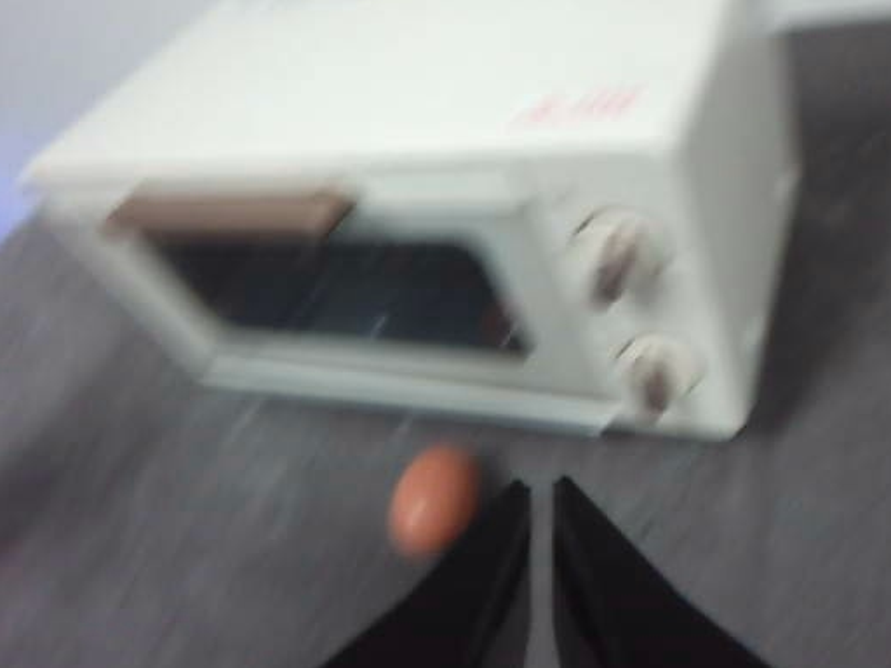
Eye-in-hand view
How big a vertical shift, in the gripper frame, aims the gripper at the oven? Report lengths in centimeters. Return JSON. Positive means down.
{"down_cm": -0.5}
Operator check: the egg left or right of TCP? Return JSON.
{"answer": "left"}
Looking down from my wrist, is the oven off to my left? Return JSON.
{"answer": true}
